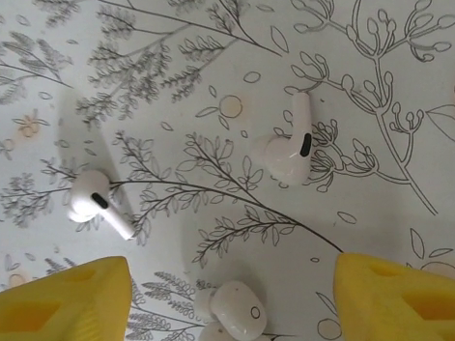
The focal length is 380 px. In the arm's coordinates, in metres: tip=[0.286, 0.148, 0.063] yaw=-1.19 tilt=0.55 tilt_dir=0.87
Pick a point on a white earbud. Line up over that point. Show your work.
White earbud: at (286, 156)
Going straight down, the gripper lands at: (268, 228)
Offset right in the picture ≈ 0.010 m
Offset up in the picture ≈ 0.027 m
Picture right, in the arm's axes = (cos(yaw), sin(yaw)) = (cos(-1.19), sin(-1.19)) = (0.372, -0.928)
Picture up, in the arm's axes = (-sin(yaw), cos(yaw)) = (0.928, 0.372)
Move = offset right * picture right + offset up * picture up = 0.010 * (0.372, -0.928) + 0.027 * (0.928, 0.372) = (0.029, 0.001) m
New position = tip + move = (0.286, 0.148) + (0.029, 0.001) = (0.315, 0.149) m
Length of the move = sqrt(0.029^2 + 0.001^2) = 0.029 m
Lined up before moving (within 0.02 m)? 0.029 >= 0.02, so no
